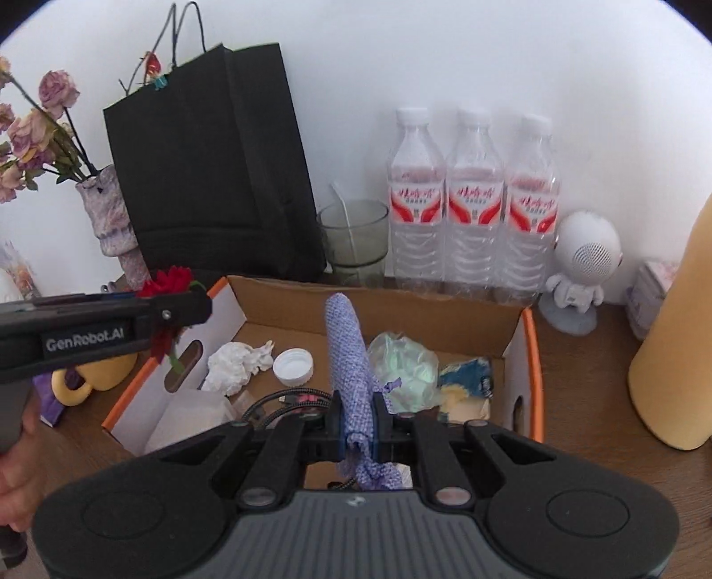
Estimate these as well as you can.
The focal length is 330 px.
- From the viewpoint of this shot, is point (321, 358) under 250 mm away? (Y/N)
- N
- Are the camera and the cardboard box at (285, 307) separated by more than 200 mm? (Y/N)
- Y
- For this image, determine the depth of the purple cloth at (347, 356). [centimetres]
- 13.4 cm
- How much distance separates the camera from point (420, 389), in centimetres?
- 24.4 cm
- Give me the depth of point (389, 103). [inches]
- 12.2 in
